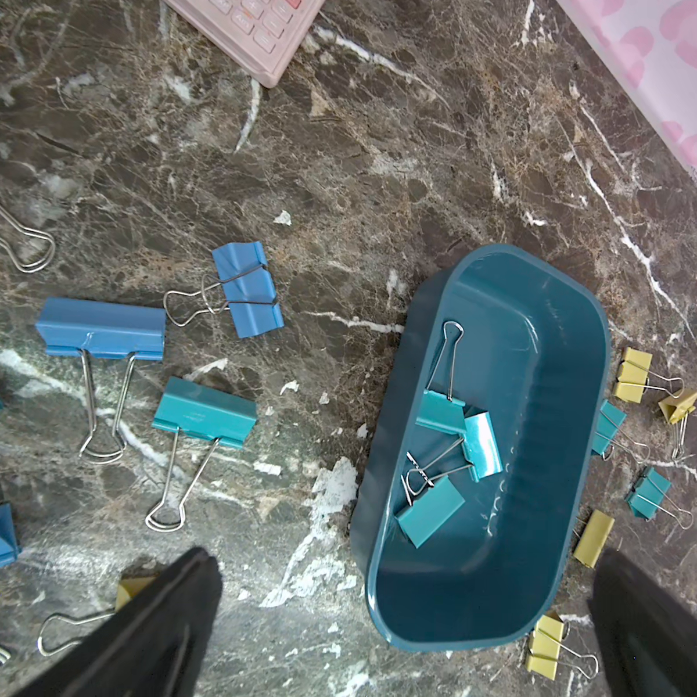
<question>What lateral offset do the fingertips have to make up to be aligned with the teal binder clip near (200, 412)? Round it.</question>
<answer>Left 0.11 m.</answer>
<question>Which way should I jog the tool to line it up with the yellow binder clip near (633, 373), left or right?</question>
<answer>Right.</answer>
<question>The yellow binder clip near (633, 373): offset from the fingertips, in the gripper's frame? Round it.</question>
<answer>Right 0.24 m, down 0.12 m, forward 0.29 m.</answer>
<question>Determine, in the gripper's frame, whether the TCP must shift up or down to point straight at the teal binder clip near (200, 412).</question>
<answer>Down.</answer>
